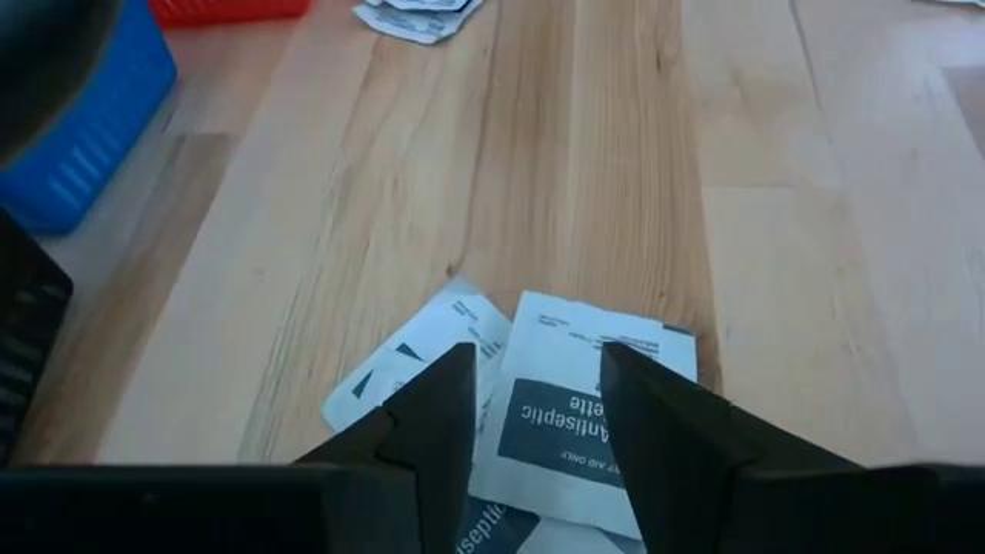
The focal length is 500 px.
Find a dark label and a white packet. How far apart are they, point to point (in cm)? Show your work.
Dark label: at (556, 431), depth ≈ 12.8 cm
White packet: at (545, 471), depth ≈ 12.4 cm
Gap in the image plane ≈ 0.9 cm
Depth gap = 12.8 - 12.4 = 0.4 cm
Straight-line distance = √(gap in the image plane² + depth gap²) = √(0.9² + 0.4²) = 1.0 cm
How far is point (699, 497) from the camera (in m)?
0.066
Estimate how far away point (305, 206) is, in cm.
18.0
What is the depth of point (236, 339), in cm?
15.7
